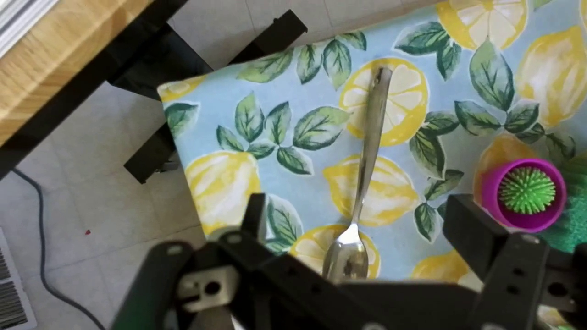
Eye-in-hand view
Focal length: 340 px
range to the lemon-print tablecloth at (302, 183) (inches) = 11.6
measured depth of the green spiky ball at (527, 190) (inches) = 10.6
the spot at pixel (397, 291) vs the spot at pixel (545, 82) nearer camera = spot at pixel (397, 291)
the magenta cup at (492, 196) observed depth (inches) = 10.6
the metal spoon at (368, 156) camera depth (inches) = 11.4
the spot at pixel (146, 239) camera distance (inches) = 41.0
